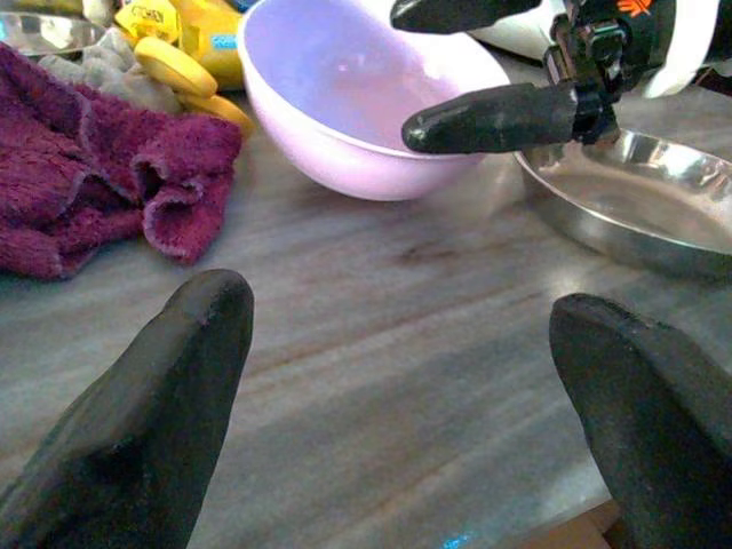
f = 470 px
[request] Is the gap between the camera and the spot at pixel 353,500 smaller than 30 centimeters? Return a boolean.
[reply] True
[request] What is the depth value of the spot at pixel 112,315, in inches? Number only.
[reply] 6.6
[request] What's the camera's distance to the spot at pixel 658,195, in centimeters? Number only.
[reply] 28.5
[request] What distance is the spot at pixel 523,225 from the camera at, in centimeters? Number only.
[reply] 25.0
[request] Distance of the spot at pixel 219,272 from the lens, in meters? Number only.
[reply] 0.090
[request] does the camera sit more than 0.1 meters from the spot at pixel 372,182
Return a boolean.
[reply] True
